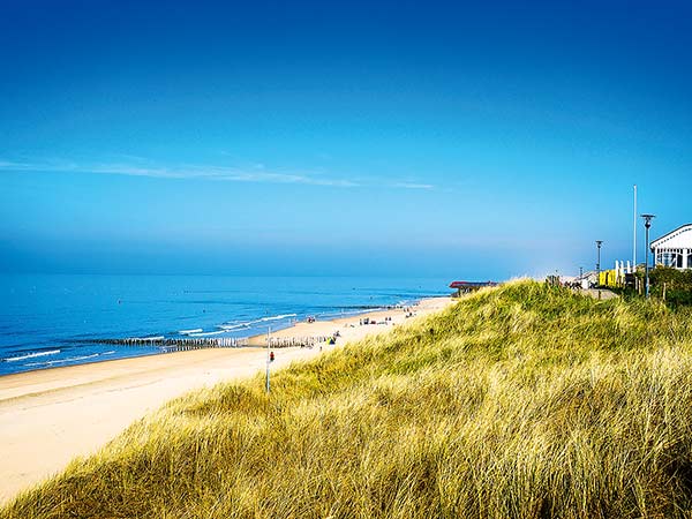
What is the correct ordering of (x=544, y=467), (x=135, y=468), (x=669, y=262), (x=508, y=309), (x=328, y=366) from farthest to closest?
1. (x=669, y=262)
2. (x=508, y=309)
3. (x=328, y=366)
4. (x=135, y=468)
5. (x=544, y=467)

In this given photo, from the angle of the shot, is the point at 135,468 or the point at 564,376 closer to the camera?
the point at 135,468

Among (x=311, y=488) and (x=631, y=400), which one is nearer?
(x=311, y=488)

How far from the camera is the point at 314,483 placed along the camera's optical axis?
3830 millimetres

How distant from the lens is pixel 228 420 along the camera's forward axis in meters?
6.29

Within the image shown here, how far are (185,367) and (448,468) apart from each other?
23.5 m

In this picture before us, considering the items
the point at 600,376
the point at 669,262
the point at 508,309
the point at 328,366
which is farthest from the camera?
the point at 669,262

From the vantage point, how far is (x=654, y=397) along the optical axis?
4.78 meters

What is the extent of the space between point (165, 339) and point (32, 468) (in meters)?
31.3

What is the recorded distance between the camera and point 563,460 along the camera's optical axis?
3666mm

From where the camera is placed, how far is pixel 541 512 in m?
3.23

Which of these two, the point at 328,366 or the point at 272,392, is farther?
the point at 328,366

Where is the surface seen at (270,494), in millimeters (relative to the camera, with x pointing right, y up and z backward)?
(-516, -1602, -3697)

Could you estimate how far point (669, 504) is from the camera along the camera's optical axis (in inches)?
122

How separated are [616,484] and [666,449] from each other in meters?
0.72

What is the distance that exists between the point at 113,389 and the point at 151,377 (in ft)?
10.6

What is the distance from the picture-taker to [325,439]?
16.0 feet

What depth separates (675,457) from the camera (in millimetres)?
3621

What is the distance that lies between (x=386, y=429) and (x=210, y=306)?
2992 inches

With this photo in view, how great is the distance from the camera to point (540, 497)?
3.30 m

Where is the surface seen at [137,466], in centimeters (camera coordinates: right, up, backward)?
(-185, -184, -481)

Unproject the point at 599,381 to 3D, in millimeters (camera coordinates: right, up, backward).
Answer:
(2690, -1293, -5754)

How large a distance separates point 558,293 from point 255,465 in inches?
567
